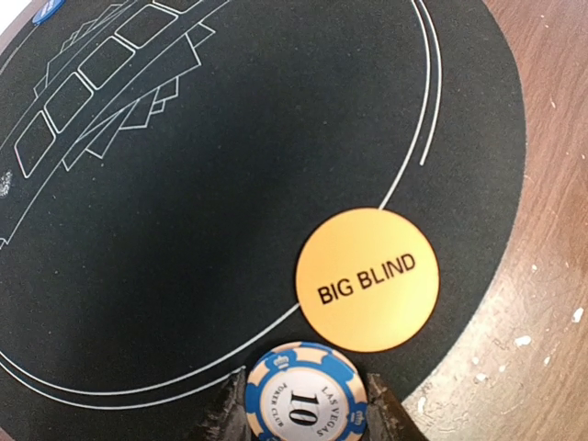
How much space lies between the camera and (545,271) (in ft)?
0.32

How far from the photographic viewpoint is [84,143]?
135mm

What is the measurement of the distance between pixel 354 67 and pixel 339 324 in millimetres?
109

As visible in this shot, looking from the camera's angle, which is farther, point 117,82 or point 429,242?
point 117,82

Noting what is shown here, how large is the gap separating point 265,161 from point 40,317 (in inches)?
5.44

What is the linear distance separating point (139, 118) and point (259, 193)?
80 mm

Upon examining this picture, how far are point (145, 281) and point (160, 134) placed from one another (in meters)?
0.07

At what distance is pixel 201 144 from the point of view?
0.12 meters

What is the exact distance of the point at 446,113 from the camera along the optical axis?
11.6 centimetres

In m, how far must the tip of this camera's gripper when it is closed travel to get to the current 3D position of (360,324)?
0.03

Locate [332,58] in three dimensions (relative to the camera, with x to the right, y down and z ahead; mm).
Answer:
(14, -80, 129)

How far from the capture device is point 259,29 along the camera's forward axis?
13.9cm

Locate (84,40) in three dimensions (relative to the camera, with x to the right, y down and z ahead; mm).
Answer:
(-164, -142, 163)

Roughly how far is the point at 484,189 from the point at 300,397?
0.10 m

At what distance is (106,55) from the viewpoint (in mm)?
153

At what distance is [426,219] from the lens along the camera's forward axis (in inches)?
4.19

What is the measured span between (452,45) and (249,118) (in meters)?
0.11

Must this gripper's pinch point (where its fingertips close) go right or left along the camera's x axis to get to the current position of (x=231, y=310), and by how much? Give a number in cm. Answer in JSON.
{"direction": "left", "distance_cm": 2.6}

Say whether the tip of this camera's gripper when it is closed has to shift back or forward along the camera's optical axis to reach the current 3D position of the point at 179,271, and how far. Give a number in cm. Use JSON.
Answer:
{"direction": "forward", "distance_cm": 1.9}

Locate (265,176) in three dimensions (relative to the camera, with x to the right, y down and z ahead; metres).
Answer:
(-0.014, -0.020, 0.117)

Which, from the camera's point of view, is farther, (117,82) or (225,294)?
(117,82)

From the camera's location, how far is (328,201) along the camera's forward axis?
112 mm

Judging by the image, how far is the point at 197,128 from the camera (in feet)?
0.42

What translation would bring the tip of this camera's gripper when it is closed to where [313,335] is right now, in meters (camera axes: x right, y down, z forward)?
(0.003, -0.017, 0.007)
